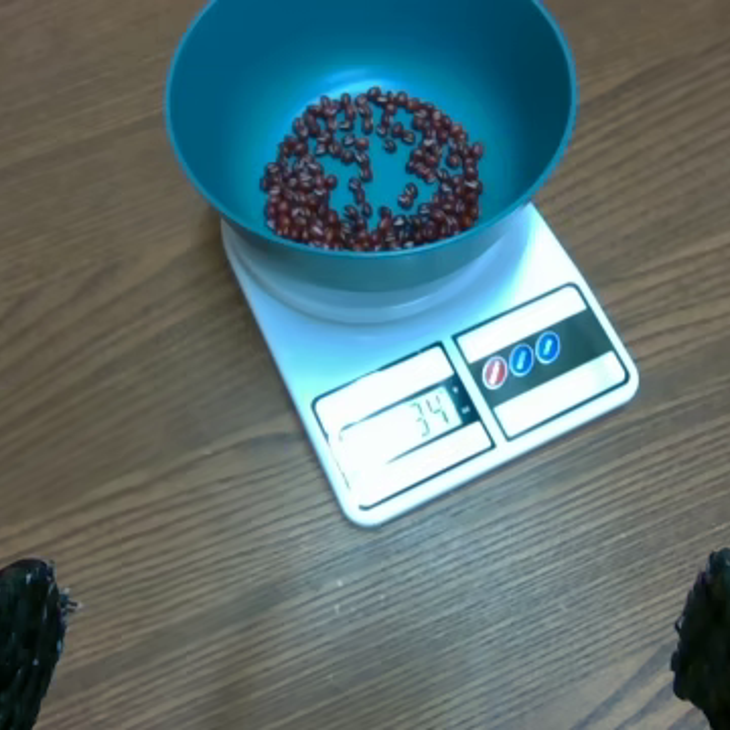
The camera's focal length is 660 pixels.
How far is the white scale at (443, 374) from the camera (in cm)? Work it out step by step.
True span ≈ 15.0 cm
Edge pixels: (286, 382), (566, 253)
Apparent span = √((566 − 286)² + (382 − 253)²) = 308 px
Distance from the camera = focal length × true span ÷ apparent span = 660 × 15.0 ÷ 308 = 32.1 cm
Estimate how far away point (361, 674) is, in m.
0.276
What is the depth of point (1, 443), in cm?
31.9
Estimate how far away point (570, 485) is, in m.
0.305
